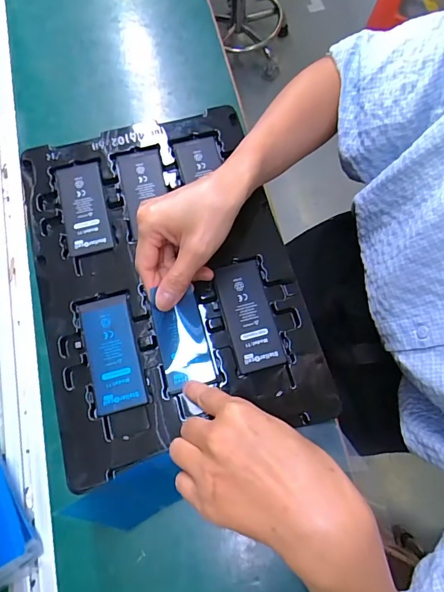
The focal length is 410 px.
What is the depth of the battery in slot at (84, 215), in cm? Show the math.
Opposite edges: (75, 164), (92, 252)
Actual span ≈ 8.9 cm
Apparent span = √((92 - 75)² + (252 - 164)²) = 90 px
Depth = focal length · actual span / apparent span = 410 · 8.9 / 90 = 40.5 cm
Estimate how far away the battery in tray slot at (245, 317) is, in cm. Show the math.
Opposite edges: (233, 263), (265, 369)
Actual span ≈ 9.9 cm
Apparent span = √((265 - 233)² + (369 - 263)²) = 111 px
Depth = focal length · actual span / apparent span = 410 · 9.9 / 111 = 36.6 cm
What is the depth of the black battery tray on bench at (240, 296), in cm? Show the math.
Opposite edges: (41, 145), (136, 464)
Actual span ≈ 31.1 cm
Apparent span = √((136 - 41)² + (464 - 145)²) = 333 px
Depth = focal length · actual span / apparent span = 410 · 31.1 / 333 = 38.3 cm
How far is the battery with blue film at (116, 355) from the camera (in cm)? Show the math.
Opposite edges: (99, 300), (123, 410)
Actual span ≈ 9.9 cm
Apparent span = √((123 - 99)² + (410 - 300)²) = 113 px
Depth = focal length · actual span / apparent span = 410 · 9.9 / 113 = 35.9 cm
